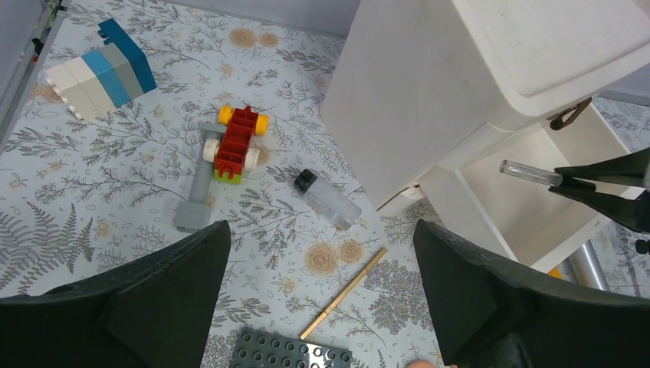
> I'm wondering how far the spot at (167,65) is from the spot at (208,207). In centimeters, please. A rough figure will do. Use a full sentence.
The spot at (208,207) and the spot at (167,65) sit about 23 centimeters from each other.
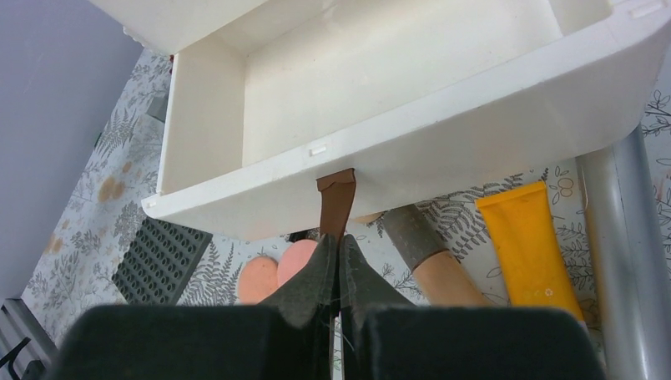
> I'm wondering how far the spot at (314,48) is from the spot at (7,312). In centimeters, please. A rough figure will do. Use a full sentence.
The spot at (7,312) and the spot at (314,48) sit about 73 centimeters from each other.
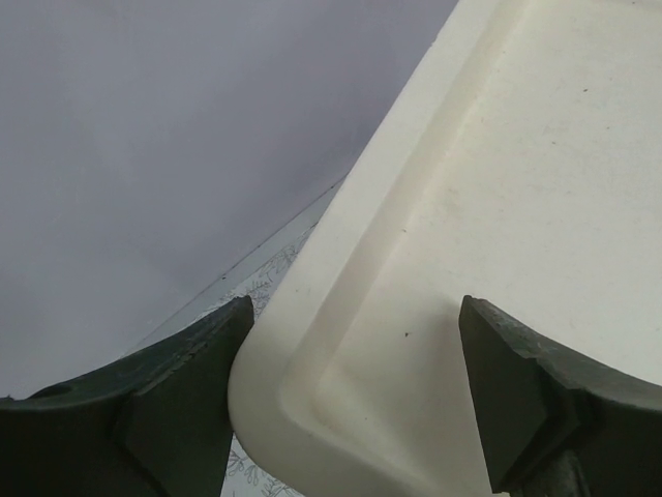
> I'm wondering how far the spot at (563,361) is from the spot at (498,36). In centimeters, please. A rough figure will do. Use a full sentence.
The spot at (498,36) and the spot at (563,361) sit about 16 centimeters from each other.
